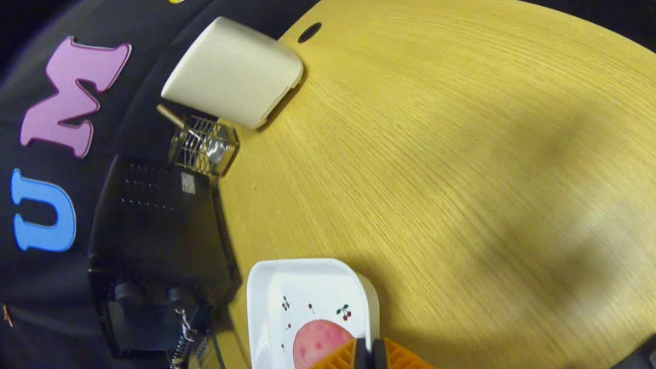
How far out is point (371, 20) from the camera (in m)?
0.307

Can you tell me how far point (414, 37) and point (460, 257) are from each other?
0.791ft

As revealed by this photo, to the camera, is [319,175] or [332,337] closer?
[332,337]

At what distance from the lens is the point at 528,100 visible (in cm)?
13.9

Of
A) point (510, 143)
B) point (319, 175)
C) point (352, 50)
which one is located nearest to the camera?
point (510, 143)

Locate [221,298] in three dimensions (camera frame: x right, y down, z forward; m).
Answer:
(-0.148, 0.163, 0.322)

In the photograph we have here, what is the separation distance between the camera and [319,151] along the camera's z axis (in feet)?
0.910

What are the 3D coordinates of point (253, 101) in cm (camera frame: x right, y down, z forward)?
(-10.0, -12.6, 34.5)

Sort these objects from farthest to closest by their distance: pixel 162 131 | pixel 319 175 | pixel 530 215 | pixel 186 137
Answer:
pixel 162 131
pixel 186 137
pixel 319 175
pixel 530 215

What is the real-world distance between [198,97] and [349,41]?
20.3cm

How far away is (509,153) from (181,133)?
0.446 metres

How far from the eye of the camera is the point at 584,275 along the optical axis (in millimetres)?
87

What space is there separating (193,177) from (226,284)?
21.4 centimetres

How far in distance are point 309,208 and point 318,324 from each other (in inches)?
4.75

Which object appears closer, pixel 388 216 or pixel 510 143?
pixel 510 143

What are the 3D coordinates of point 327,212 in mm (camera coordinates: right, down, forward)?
(-1, 27, 238)

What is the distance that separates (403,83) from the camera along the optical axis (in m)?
0.225

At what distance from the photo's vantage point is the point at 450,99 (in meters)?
0.184

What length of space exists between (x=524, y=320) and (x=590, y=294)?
0.135ft

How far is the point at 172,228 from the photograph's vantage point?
30.3 centimetres

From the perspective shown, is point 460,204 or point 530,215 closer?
point 530,215

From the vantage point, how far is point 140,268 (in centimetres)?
23.2

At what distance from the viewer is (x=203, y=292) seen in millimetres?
289
